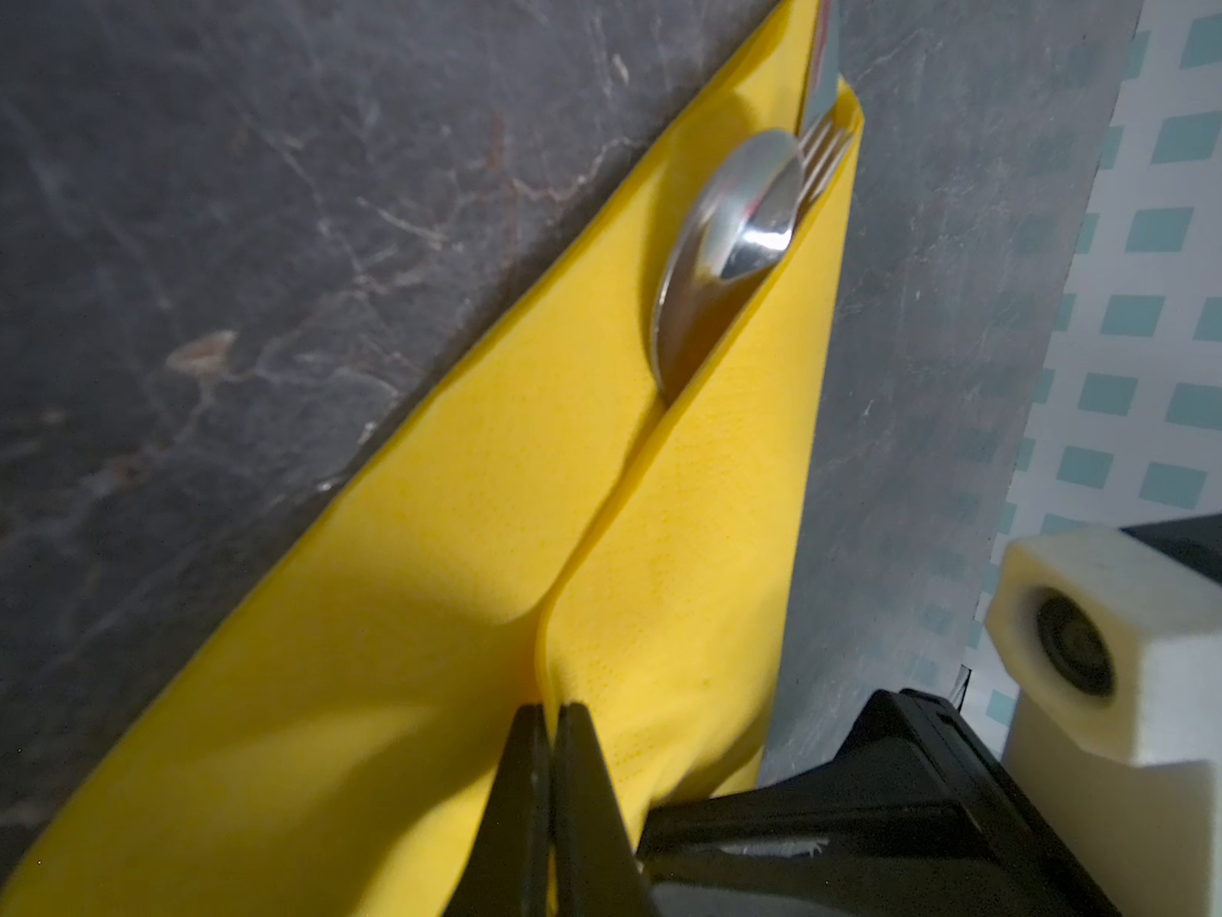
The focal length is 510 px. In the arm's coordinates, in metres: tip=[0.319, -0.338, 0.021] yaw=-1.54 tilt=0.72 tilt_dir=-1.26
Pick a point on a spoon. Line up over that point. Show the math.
Spoon: pixel (736, 234)
Where the gripper would land: (515, 708)
Error right in the picture ≈ 0.043 m
Error up in the picture ≈ 0.084 m
Picture right, in the arm's axes = (cos(yaw), sin(yaw)) = (cos(-1.54), sin(-1.54)) = (0.031, -1.000)
Picture up, in the arm's axes = (-sin(yaw), cos(yaw)) = (1.000, 0.031)
Move = error right × picture right + error up × picture up = 0.043 × (0.031, -1.000) + 0.084 × (1.000, 0.031) = (0.085, -0.040) m
Target = tip + move = (0.319, -0.338) + (0.085, -0.040) = (0.404, -0.378) m
Length of the move = √(0.085² + (-0.040)²) = 0.094 m
Lined up before the move (within 0.02 m)? 0.094 ≥ 0.02, so no
